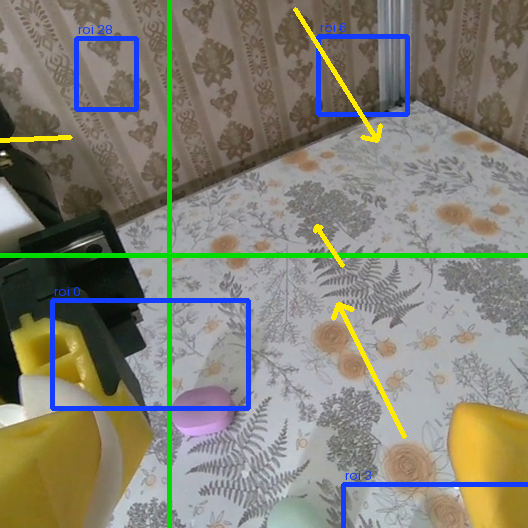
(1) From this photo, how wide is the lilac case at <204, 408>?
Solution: Approximately 1.7 in.
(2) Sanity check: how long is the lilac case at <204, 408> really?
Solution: Approximately 2.5 in.
